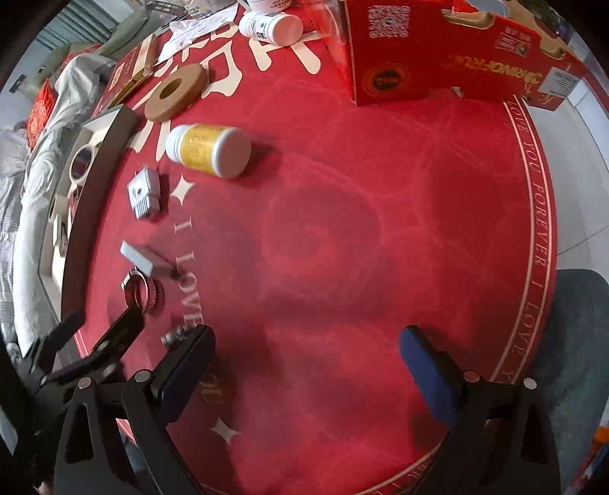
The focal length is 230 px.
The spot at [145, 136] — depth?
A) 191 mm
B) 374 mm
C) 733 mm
A)
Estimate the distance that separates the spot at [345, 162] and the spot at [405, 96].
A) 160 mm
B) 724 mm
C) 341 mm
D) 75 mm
D)
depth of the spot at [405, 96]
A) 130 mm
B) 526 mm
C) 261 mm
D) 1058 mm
A)
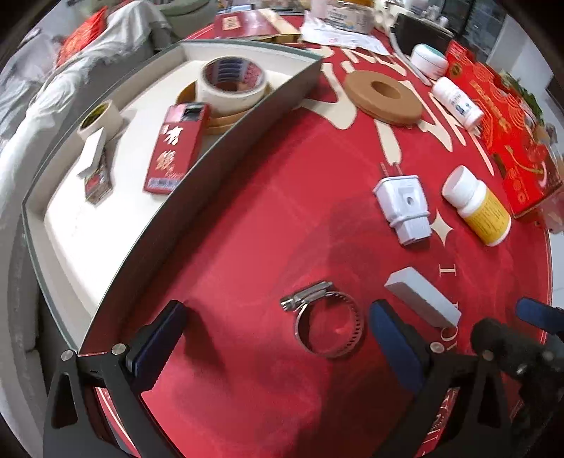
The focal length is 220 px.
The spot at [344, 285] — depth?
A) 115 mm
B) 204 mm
A)
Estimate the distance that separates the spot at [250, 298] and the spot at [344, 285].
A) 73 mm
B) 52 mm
B)
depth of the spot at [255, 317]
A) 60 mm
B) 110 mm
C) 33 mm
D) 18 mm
B)
